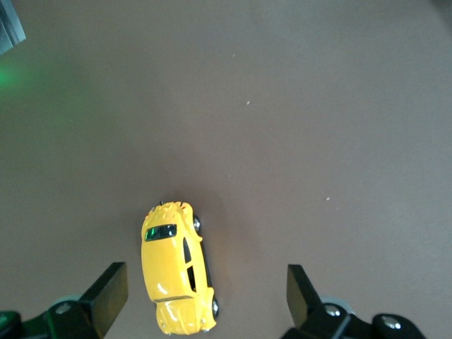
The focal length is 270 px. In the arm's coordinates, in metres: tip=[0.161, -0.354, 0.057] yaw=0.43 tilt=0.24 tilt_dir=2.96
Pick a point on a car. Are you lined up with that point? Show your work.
Car: at (176, 268)
Spot straight below the gripper: (229, 243)
Offset right in the picture ≈ -0.034 m
Offset up in the picture ≈ -0.011 m
Picture right, in the arm's axes = (cos(yaw), sin(yaw)) = (cos(0.43), sin(0.43)) = (0.909, 0.417)
Picture up, in the arm's axes = (-sin(yaw), cos(yaw)) = (-0.417, 0.909)
Move = offset right * picture right + offset up * picture up = -0.034 * (0.909, 0.417) + (-0.011) * (-0.417, 0.909) = (-0.026, -0.024) m
Goal = tip + move = (0.161, -0.354) + (-0.026, -0.024) = (0.135, -0.378) m
Distance to move = sqrt((-0.026)^2 + (-0.024)^2) = 0.035 m
Lined up (within 0.02 m)? 0.035 >= 0.02, so no
